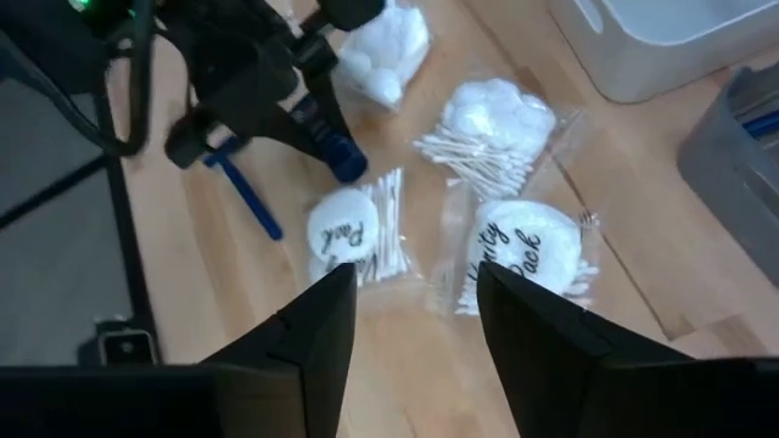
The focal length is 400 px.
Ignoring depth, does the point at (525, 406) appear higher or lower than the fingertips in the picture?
lower

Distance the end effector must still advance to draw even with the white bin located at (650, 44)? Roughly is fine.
14 cm

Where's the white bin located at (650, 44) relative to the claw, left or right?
right

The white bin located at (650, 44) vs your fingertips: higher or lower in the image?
higher

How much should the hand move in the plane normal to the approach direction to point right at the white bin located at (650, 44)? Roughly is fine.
right 13 cm, then up 7 cm

